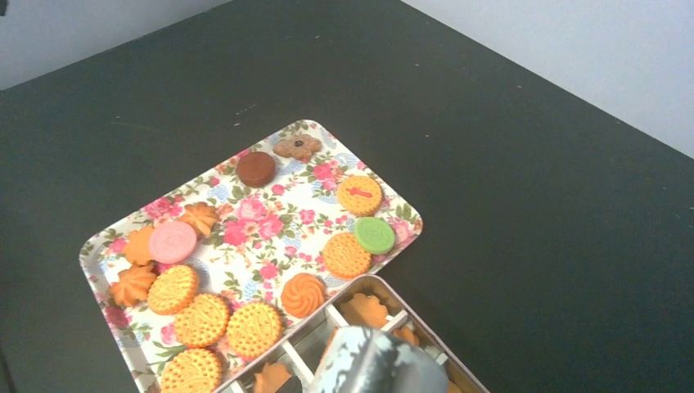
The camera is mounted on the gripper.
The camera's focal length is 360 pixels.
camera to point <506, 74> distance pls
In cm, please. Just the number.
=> 54.0
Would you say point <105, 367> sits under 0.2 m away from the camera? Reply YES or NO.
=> NO
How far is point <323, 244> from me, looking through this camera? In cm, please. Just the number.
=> 37.0
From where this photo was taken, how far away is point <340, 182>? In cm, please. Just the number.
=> 41.6
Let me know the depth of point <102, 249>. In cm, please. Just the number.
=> 36.3
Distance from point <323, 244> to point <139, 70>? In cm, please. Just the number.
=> 40.9
